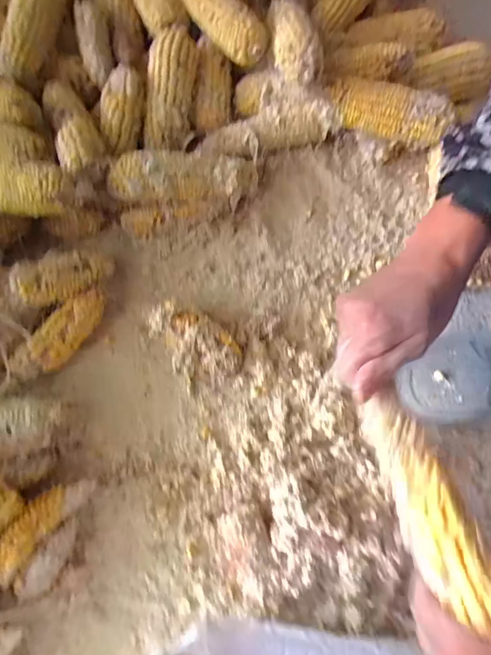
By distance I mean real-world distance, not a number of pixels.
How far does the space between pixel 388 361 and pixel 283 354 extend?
0.19 meters

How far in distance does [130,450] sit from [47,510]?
3.63 inches

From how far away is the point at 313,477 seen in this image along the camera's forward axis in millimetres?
412

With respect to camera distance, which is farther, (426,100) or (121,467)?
(426,100)

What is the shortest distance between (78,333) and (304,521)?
0.29m

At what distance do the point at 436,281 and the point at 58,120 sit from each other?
0.46 meters

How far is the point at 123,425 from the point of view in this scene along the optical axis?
45.9 cm

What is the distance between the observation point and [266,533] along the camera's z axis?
38.5 cm

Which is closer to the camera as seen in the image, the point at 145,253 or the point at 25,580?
the point at 25,580

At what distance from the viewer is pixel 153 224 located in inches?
19.79

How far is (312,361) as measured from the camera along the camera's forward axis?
0.46 meters

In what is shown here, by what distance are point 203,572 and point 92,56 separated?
61.1cm

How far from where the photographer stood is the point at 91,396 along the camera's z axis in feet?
1.53

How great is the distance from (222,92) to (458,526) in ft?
1.83

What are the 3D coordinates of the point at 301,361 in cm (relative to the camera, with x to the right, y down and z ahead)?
(6.2, 3.8, 47.2)

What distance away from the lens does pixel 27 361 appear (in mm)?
428

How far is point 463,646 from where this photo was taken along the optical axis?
254 millimetres

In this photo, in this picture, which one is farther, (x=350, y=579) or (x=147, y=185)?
(x=147, y=185)

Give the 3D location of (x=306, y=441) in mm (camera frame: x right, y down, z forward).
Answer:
(62, 115, 427)

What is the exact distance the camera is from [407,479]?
0.935 ft

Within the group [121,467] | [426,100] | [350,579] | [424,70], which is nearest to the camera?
[350,579]

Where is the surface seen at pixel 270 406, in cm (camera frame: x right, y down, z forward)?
(2.7, 8.4, 45.2)

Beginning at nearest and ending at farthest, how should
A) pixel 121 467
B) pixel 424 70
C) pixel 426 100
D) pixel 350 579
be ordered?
pixel 350 579, pixel 121 467, pixel 426 100, pixel 424 70
